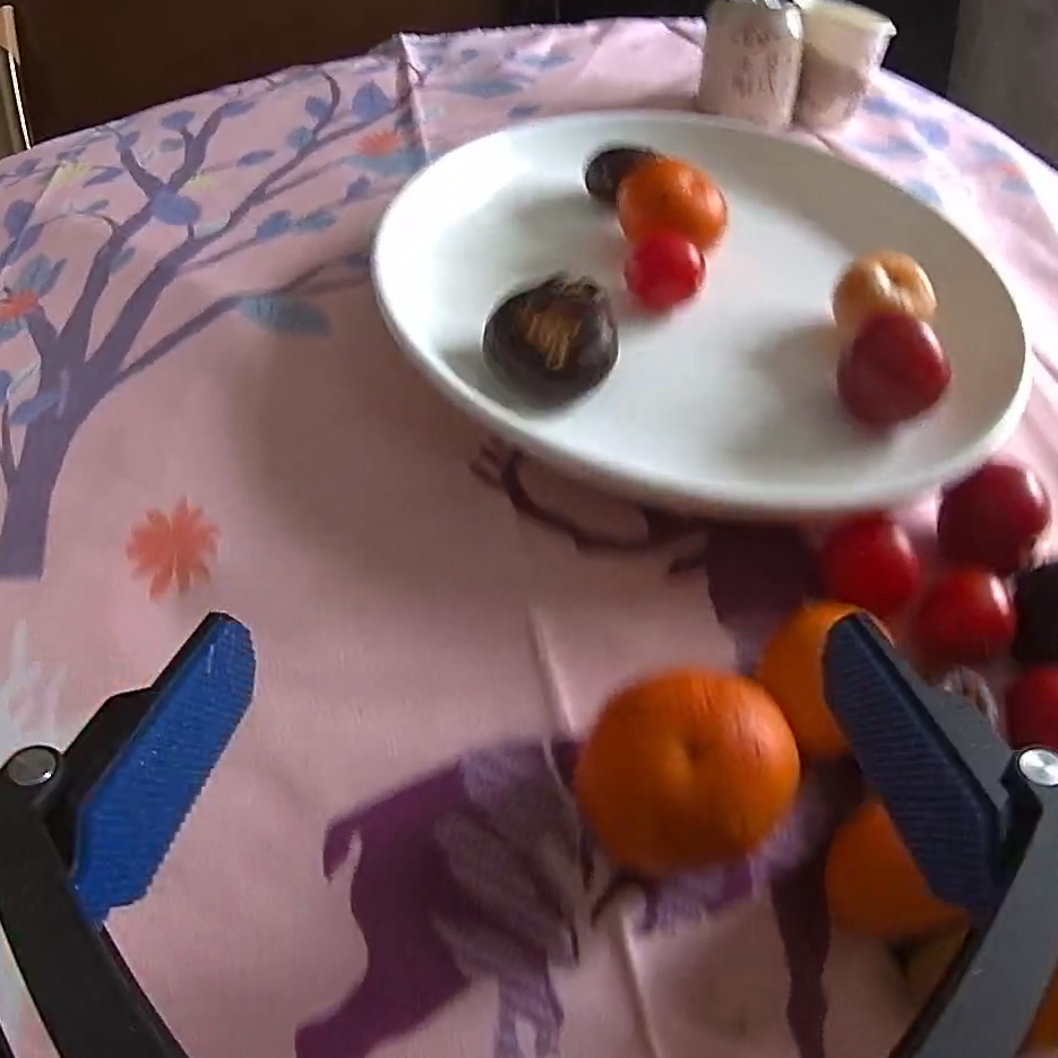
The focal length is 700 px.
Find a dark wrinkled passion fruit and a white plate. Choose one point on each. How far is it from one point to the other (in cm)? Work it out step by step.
Dark wrinkled passion fruit: pixel (548, 338), depth ≈ 21.5 cm
White plate: pixel (717, 410), depth ≈ 22.6 cm
Difference across the image ≈ 6.1 cm
Depth difference = 22.6 − 21.5 = 1.1 cm
Distance = √(difference across the image² + depth difference²) = √(6.1² + 1.1²) = 6.2 cm
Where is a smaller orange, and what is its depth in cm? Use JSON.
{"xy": [875, 885], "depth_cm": 11.0}
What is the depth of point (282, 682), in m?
0.17
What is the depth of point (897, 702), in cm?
8.2
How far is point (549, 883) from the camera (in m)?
0.13
